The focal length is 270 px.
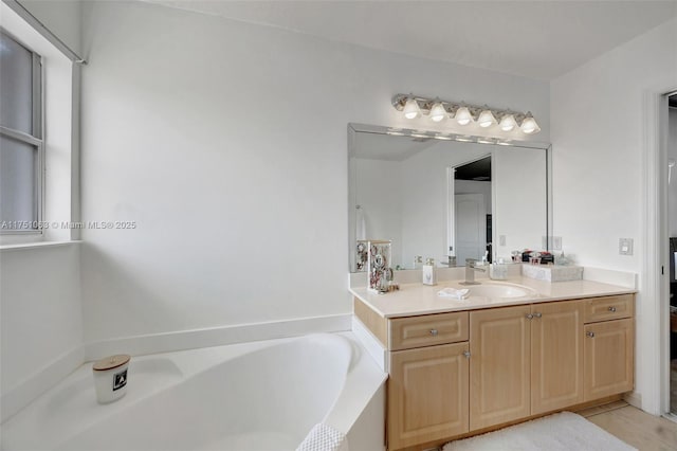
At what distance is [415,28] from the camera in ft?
5.63

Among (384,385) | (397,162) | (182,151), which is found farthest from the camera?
(397,162)

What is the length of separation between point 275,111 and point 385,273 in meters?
1.29

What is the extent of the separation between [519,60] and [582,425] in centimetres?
253

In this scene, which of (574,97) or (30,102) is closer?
(30,102)

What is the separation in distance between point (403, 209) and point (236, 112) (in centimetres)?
130

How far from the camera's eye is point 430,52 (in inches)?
77.2

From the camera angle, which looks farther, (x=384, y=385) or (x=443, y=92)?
(x=443, y=92)

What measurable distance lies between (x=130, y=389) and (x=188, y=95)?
1611 millimetres

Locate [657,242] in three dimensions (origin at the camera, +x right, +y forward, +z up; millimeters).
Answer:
(2055, 1712, -112)

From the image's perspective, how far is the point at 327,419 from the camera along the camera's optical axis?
1.07 m

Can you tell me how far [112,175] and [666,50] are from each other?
3449 mm

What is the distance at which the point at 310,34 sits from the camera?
1.79 metres

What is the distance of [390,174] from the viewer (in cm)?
195

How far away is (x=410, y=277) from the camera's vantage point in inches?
78.5

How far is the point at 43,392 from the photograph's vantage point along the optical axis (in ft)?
3.92

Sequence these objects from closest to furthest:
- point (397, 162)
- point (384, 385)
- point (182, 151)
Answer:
point (384, 385), point (182, 151), point (397, 162)

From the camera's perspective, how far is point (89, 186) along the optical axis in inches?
57.6

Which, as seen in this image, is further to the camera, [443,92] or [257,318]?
[443,92]

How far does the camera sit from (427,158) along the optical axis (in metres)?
2.05

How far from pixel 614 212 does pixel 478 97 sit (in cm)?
129

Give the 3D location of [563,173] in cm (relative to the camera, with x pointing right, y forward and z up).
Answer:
(192, 226, 45)

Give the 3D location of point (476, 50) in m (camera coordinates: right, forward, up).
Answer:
(1.01, 1.94, 1.28)
